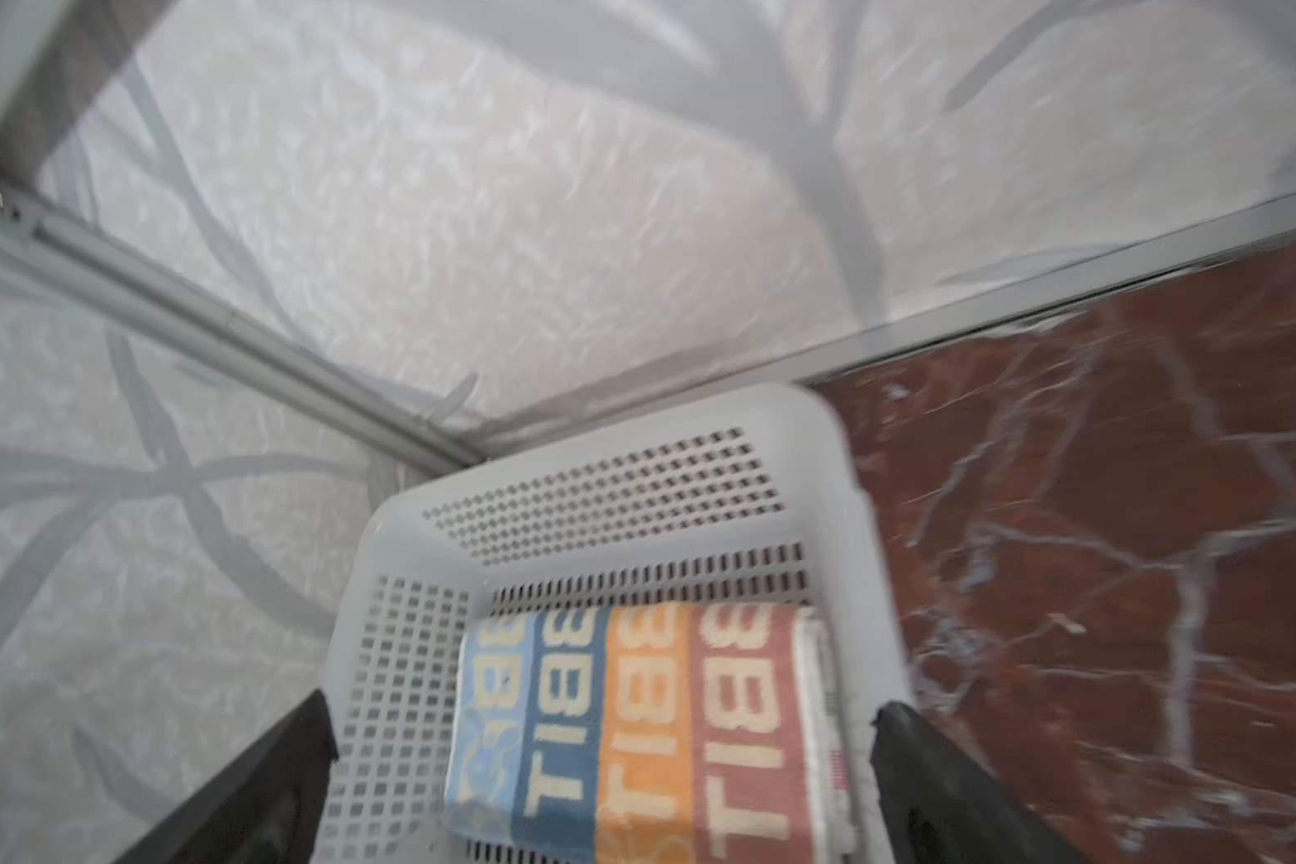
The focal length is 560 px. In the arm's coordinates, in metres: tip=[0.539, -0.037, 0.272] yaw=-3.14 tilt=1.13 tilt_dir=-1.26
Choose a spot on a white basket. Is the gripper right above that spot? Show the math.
White basket: at (705, 501)
Spot straight below the gripper: (879, 780)
Gap right in the picture ≈ -0.058 m
Gap up in the picture ≈ 0.142 m
Picture right, in the arm's axes = (cos(yaw), sin(yaw)) = (cos(-3.14), sin(-3.14)) = (-1.000, -0.002)
Picture up, in the arm's axes = (-sin(yaw), cos(yaw)) = (0.002, -1.000)
Move = gap right × picture right + gap up × picture up = -0.058 × (-1.000, -0.002) + 0.142 × (0.002, -1.000) = (0.058, -0.142) m
New position = tip + move = (0.539, -0.037) + (0.058, -0.142) = (0.597, -0.179) m
Length of the move = √(0.058² + (-0.142)²) = 0.153 m
Lined up (within 0.02 m)? 0.153 ≥ 0.02, so no
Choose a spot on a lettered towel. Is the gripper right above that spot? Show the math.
Lettered towel: at (644, 757)
Spot straight below the gripper: (879, 780)
Gap right in the picture ≈ -0.121 m
Gap up in the picture ≈ 0.014 m
Picture right, in the arm's axes = (cos(yaw), sin(yaw)) = (cos(-3.14), sin(-3.14)) = (-1.000, -0.002)
Picture up, in the arm's axes = (-sin(yaw), cos(yaw)) = (0.002, -1.000)
Move = gap right × picture right + gap up × picture up = -0.121 × (-1.000, -0.002) + 0.014 × (0.002, -1.000) = (0.121, -0.014) m
New position = tip + move = (0.539, -0.037) + (0.121, -0.014) = (0.660, -0.051) m
Length of the move = √(0.121² + (-0.014)²) = 0.122 m
Lined up (within 0.02 m)? 0.122 ≥ 0.02, so no
